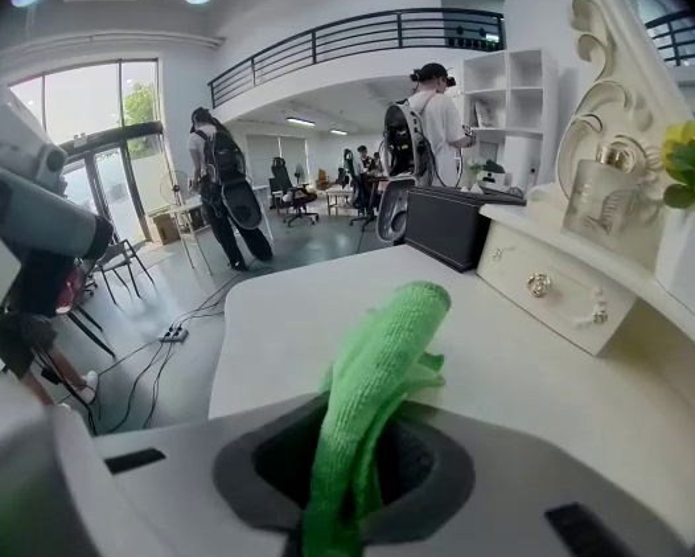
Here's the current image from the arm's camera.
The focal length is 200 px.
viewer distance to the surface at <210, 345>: 1124 millimeters
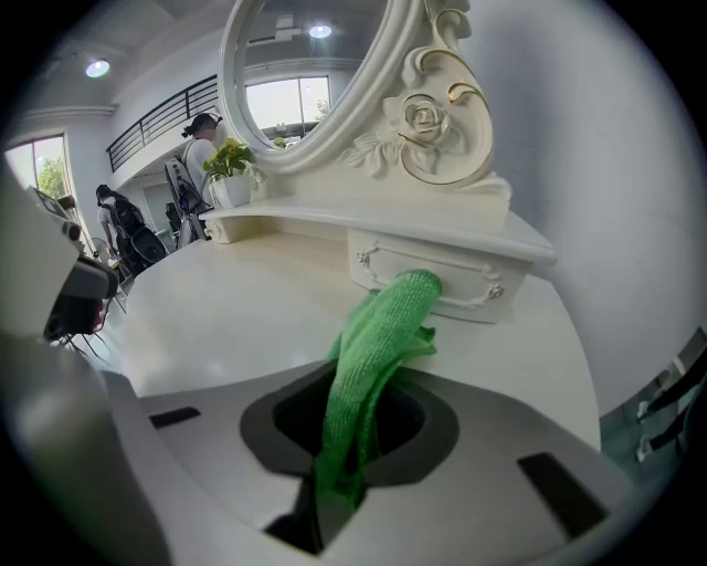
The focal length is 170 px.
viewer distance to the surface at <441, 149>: 158 millimeters
